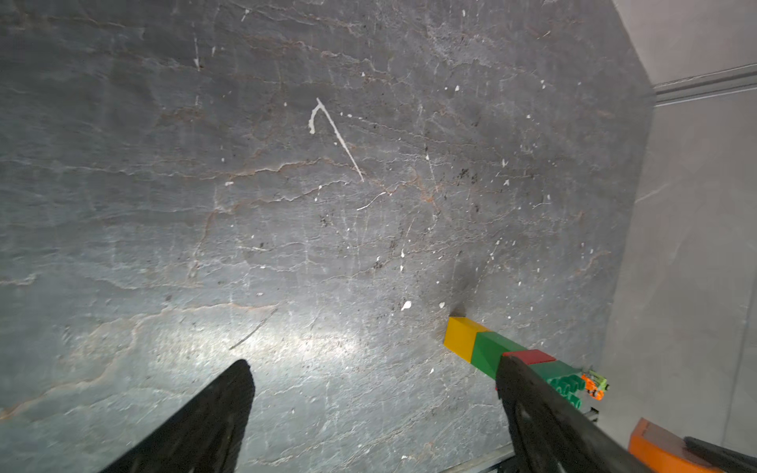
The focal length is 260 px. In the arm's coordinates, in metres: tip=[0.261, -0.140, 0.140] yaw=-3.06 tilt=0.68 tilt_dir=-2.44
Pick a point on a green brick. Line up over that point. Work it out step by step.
Green brick: at (490, 345)
Spot straight below the gripper: (285, 284)
Gap right in the image ≈ 0.178 m
Gap up in the image ≈ -0.075 m
Image right, in the arm's axes = (cos(yaw), sin(yaw)) = (cos(-3.06), sin(-3.06)) = (-0.997, -0.082)
Image up, in the arm's axes = (-sin(yaw), cos(yaw)) = (0.082, -0.997)
Move = gap right * image right + gap up * image up = 0.178 * (-0.997, -0.082) + (-0.075) * (0.082, -0.997) = (-0.184, 0.060) m
New position = tip + move = (0.261, -0.140) + (-0.184, 0.060) = (0.077, -0.080) m
Length of the move = sqrt((-0.184)^2 + 0.060^2) = 0.194 m
Lined up before moving (within 0.02 m)? 0.194 >= 0.02, so no
